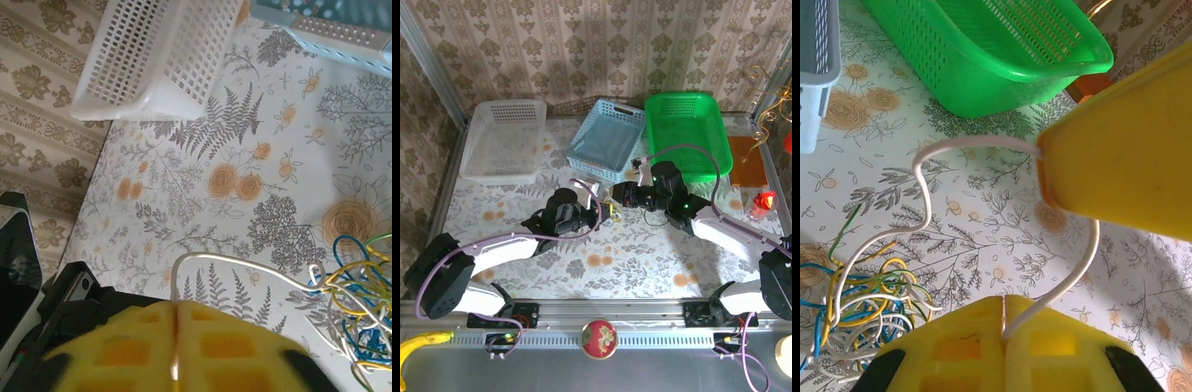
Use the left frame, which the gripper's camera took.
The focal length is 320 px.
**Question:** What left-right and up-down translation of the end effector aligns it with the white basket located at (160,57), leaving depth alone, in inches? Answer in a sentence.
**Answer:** Getting the TCP in line with the white basket located at (160,57) takes 0.4 inches left and 2.4 inches up.

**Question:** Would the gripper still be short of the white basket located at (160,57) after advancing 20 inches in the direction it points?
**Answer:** No

